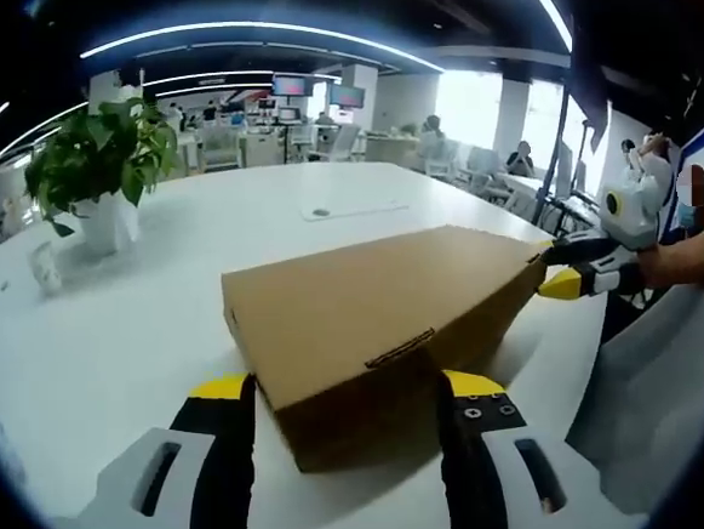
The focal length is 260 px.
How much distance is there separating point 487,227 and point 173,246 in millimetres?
753

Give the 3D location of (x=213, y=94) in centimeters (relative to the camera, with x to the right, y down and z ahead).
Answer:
(-356.2, -440.5, 481.7)

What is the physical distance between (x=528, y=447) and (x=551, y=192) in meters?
1.225

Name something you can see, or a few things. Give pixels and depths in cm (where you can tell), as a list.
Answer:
- white round table (109, 337)
- potted green plant (98, 174)
- small white cup (41, 265)
- round table port (321, 214): 57.3 cm
- shut brown cardboard shoe box (376, 306): 13.0 cm

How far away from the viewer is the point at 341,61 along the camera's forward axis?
4.779m

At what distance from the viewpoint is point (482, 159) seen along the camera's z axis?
3811 millimetres

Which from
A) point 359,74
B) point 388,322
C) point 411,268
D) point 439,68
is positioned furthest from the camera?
point 359,74

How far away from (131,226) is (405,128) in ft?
15.848

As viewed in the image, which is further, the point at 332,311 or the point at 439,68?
the point at 439,68

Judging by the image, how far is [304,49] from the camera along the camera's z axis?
388.7 cm

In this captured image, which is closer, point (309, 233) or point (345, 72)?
point (309, 233)

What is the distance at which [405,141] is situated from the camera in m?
3.635

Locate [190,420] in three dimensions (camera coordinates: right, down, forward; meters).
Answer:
(-0.054, 0.053, 0.062)

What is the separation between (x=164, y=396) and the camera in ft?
0.563

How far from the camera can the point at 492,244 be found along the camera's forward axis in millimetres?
244

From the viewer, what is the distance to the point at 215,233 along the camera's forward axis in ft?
1.482

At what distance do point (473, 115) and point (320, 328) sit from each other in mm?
5702

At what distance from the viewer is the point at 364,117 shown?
5.737m
